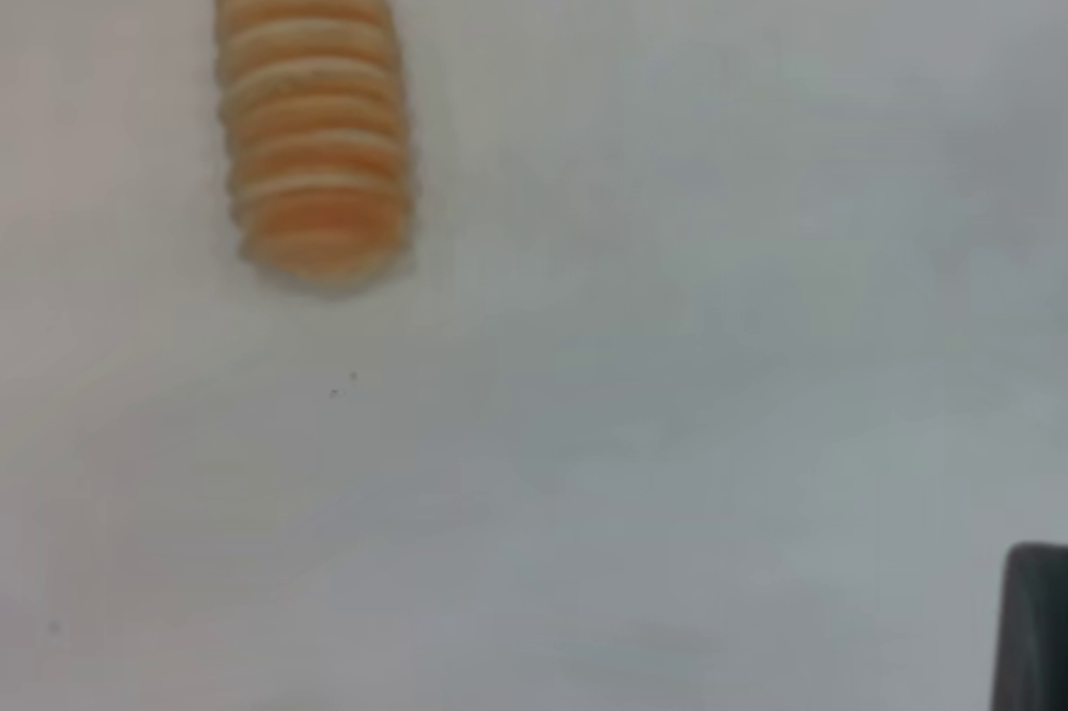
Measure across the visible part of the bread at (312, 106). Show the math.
Physical size: about 6.4 cm
Edge pixels: (219, 115), (404, 98)
Size in the image = sqrt((404 - 219)^2 + (115 - 98)^2) = 186 px
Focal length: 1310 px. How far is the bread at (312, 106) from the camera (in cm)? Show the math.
Distance from the camera = focal length * physical size / size in the image = 1310 * 6.4 / 186 = 45.1 cm
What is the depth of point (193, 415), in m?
0.446
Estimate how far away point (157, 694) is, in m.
0.406
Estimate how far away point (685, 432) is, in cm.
44.5
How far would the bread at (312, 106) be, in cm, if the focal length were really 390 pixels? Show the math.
Distance from the camera = focal length * physical size / size in the image = 390 * 6.4 / 186 = 13.4 cm
